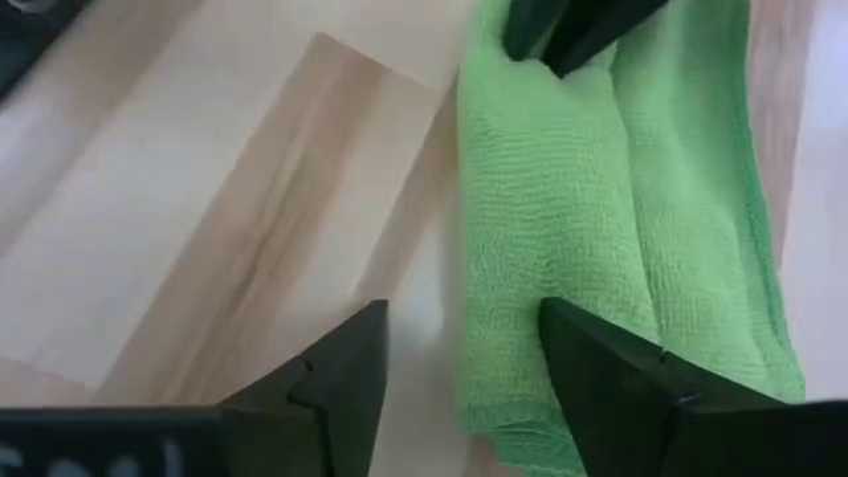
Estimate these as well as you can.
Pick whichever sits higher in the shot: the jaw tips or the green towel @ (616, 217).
the green towel @ (616, 217)

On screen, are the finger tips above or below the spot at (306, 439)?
above

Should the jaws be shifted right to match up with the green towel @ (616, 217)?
yep

